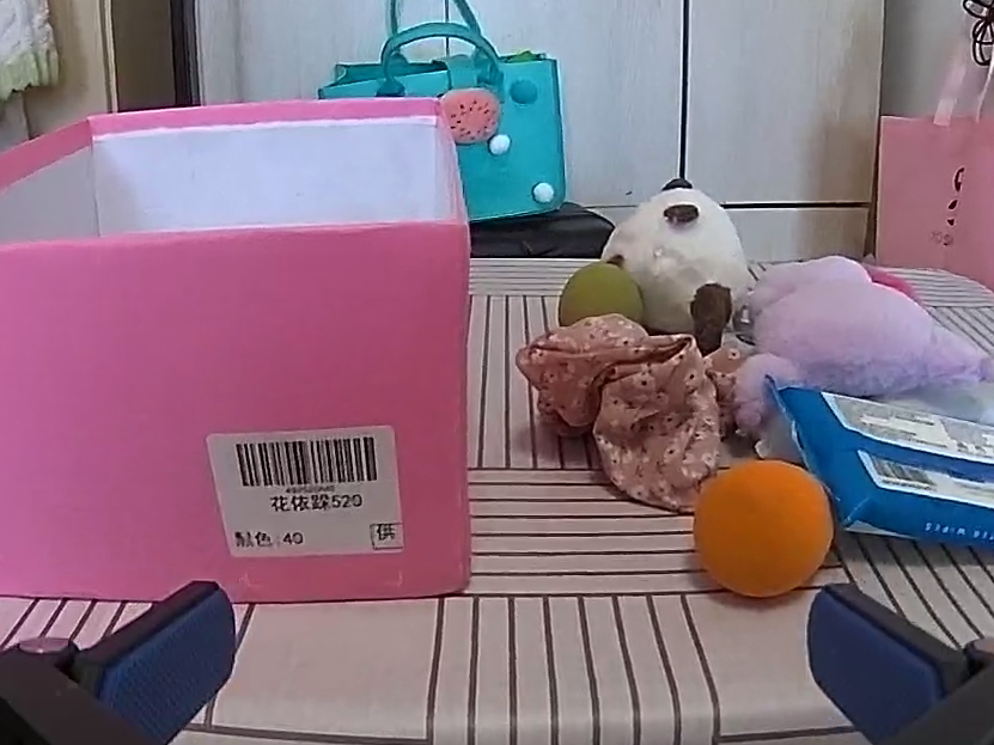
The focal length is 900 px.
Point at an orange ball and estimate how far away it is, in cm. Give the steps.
Position in the image: (761, 531)
Edges: (763, 459), (763, 598)
Size in pixels = 598 - 459 = 139 px
True size ≈ 3.8 cm
Distance from the camera = focal length * true size / size in pixels = 900 * 3.8 / 139 = 24.6 cm
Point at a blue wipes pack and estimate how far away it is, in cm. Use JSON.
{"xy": [938, 474], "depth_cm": 26.5}
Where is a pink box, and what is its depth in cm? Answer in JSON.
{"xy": [123, 411], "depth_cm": 20.8}
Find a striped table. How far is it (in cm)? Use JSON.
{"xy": [568, 661], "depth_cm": 22.0}
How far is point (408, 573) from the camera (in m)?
0.238
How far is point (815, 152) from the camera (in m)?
1.283
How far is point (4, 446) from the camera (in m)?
0.208
